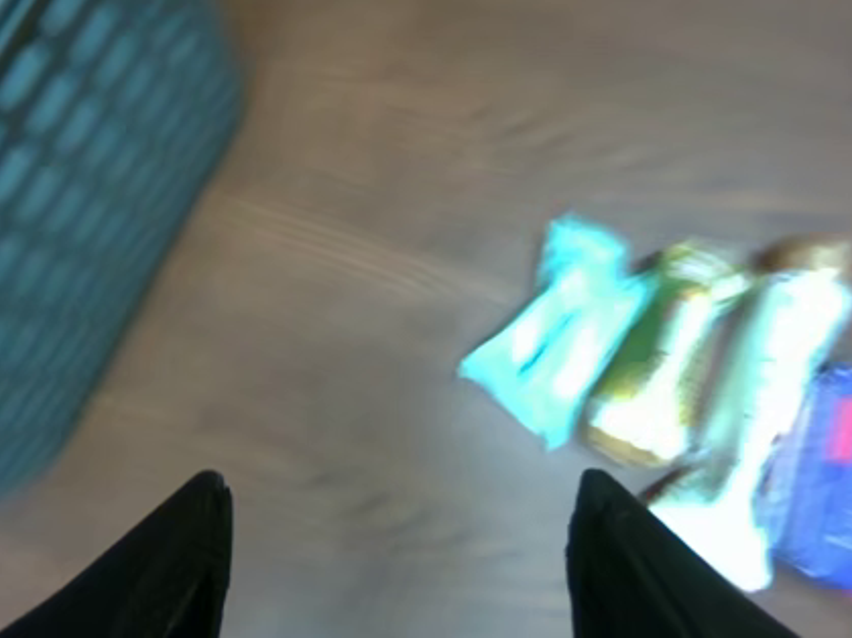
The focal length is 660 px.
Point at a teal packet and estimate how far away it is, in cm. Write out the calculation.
Location: (537, 364)
Opposite edges: (508, 411), (619, 238)
Size in the image = sqrt((619 - 508)**2 + (411 - 238)**2) = 206 px
Real size ~ 14.2 cm
Distance from the camera = focal length * real size / size in the image = 660 * 14.2 / 206 = 45.5 cm
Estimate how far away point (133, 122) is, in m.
0.344
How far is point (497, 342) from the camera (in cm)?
42.4
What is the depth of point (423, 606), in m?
0.422
